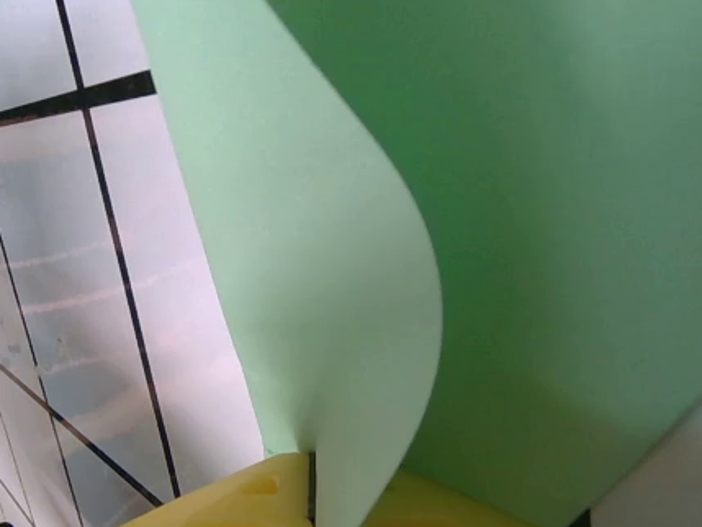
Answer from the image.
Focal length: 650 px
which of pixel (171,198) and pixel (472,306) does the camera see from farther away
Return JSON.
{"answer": "pixel (171,198)"}
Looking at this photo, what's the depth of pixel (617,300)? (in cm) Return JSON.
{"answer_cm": 5.5}
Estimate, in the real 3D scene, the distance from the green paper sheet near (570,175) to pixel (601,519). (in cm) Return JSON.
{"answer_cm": 3.3}
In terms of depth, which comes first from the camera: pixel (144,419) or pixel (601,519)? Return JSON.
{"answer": "pixel (601,519)"}
